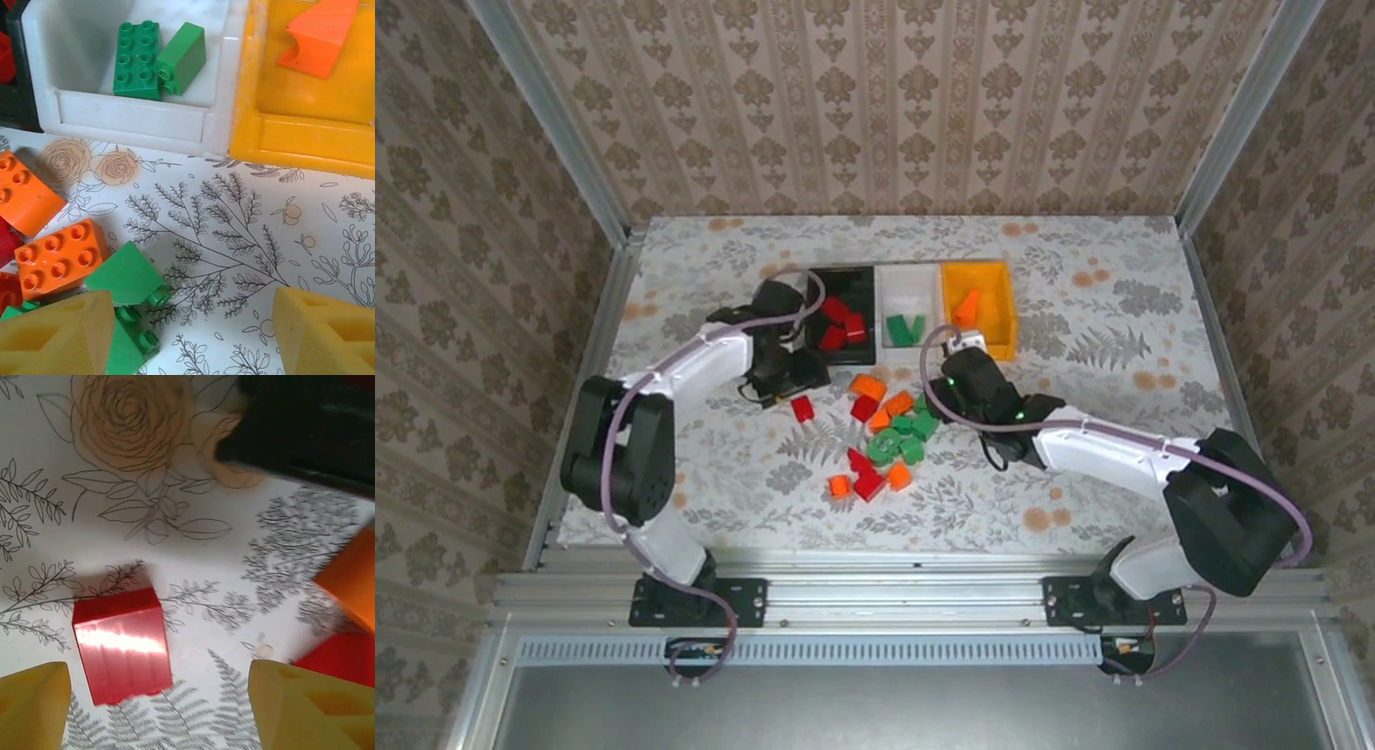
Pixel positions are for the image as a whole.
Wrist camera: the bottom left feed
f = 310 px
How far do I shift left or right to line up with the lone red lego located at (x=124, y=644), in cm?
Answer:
For the lone red lego located at (x=124, y=644): 1.3 centimeters left.
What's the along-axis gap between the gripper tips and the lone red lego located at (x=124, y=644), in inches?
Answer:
Around 0.6 inches to go.
